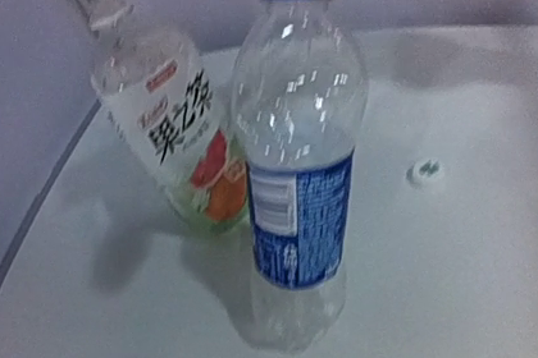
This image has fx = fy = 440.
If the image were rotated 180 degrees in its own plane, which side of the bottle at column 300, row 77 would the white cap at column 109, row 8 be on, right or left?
Right
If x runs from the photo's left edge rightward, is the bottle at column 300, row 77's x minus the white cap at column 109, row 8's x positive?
Yes
